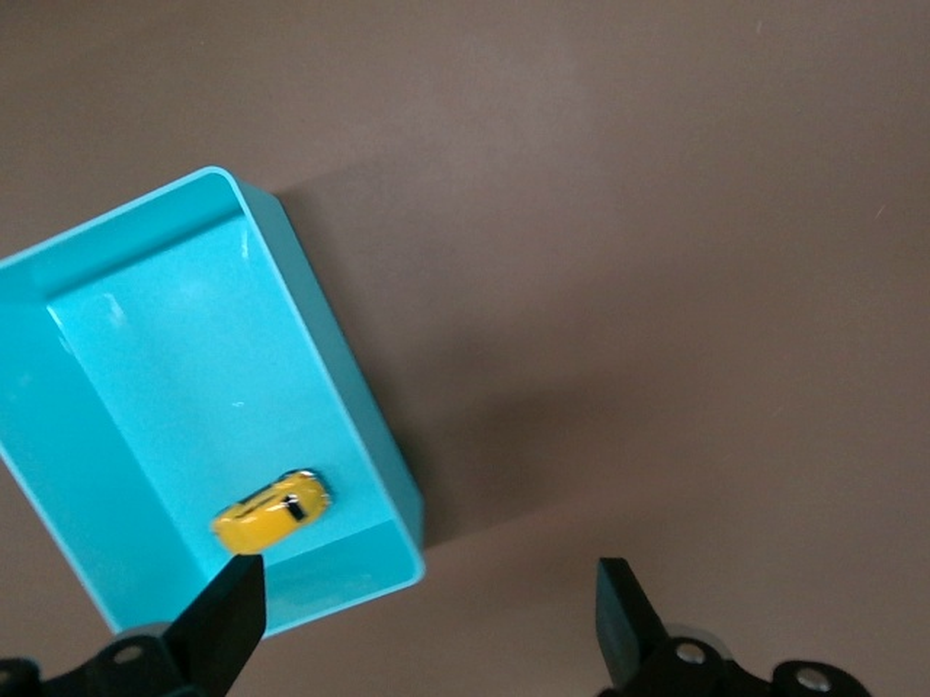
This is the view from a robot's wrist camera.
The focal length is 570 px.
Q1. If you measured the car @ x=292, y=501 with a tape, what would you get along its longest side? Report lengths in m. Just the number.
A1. 0.100

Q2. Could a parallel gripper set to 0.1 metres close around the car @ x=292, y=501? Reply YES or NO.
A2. YES

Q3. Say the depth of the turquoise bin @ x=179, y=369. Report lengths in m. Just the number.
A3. 0.479

